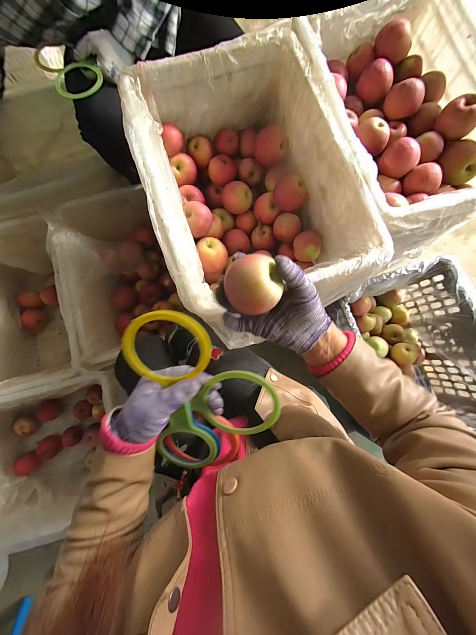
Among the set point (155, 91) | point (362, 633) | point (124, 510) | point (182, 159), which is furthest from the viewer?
point (182, 159)

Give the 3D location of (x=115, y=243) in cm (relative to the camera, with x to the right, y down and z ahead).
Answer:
(-39.4, -23.9, 77.3)

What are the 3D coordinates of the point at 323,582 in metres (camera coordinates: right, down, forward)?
(0.049, 0.154, 0.139)

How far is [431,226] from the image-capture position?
47.4 centimetres

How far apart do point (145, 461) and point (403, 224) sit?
0.556 metres

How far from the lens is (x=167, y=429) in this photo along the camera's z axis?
0.305 metres

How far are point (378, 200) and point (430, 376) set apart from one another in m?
0.767

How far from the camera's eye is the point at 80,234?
0.688 m

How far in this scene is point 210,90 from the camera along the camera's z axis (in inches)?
19.20

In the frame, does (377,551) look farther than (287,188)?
No

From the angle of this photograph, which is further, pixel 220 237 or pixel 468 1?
pixel 468 1

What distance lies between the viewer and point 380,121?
1.638ft

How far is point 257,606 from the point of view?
5.66 inches

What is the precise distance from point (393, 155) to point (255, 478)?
24.48 inches

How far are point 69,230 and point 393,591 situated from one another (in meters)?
0.861

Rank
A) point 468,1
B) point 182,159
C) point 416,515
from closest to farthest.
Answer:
point 416,515
point 182,159
point 468,1

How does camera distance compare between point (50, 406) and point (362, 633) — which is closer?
point (362, 633)

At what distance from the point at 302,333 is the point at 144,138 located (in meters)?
0.425

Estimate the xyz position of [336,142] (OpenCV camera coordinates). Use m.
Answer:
(0.174, -0.308, 0.422)

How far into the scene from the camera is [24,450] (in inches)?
31.48

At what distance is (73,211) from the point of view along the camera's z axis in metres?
0.669

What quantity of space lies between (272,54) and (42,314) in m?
1.012

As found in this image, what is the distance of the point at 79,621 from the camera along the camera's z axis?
0.151m
